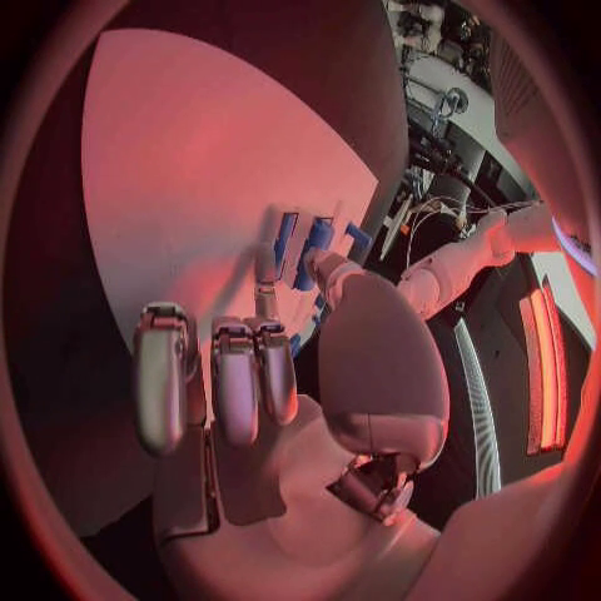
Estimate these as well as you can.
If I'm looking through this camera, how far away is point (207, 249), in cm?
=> 9.6 cm
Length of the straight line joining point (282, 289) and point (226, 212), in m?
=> 0.119 m
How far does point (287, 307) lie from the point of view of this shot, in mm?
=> 245 mm
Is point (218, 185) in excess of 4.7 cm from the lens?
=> Yes
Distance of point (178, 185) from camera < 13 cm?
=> Yes
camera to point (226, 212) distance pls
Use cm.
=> 9.4 cm
